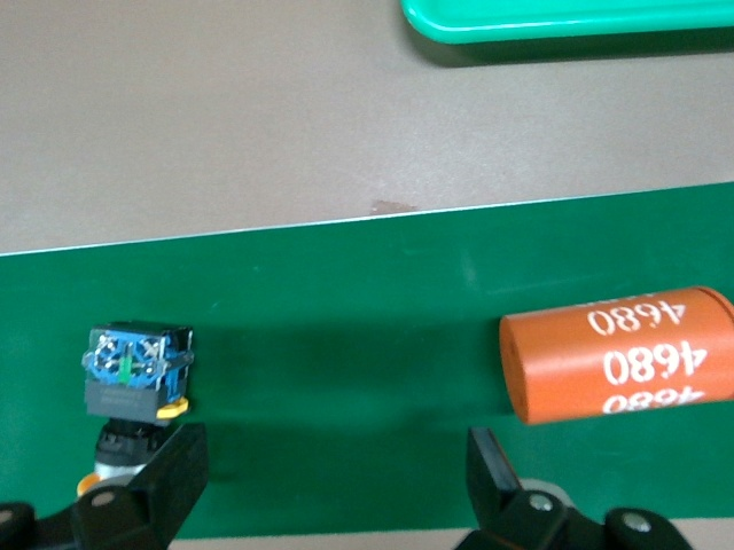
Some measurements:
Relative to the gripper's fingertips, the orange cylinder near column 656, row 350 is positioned 11.3 cm right, 3.4 cm up and 0.4 cm back.
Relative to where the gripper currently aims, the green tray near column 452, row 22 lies 5.7 cm right and 18.8 cm up.
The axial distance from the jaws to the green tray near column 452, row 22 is 9.8 cm.
